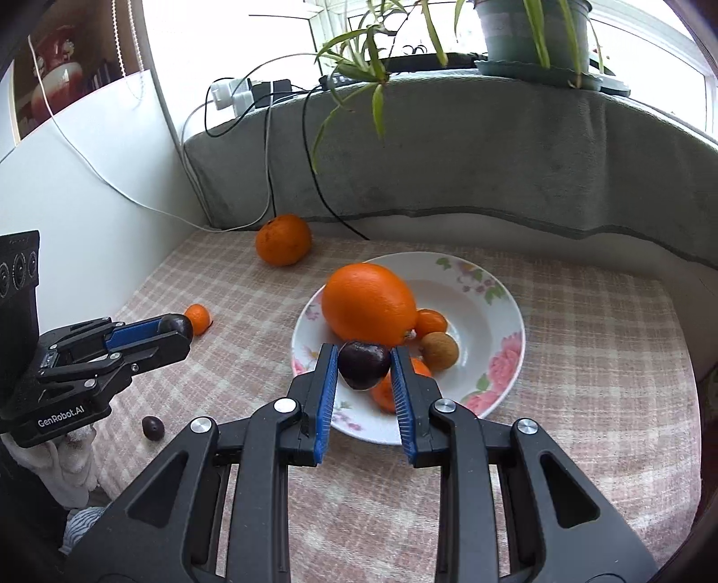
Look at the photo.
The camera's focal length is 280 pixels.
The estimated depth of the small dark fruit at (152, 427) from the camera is 18 cm.
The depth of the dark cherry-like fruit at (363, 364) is 11 cm.
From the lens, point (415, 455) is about 6 cm away.
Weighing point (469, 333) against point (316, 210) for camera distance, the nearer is point (469, 333).
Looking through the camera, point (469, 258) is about 29 cm away.
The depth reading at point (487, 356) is 18 cm.
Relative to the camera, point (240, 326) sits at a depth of 29 cm.
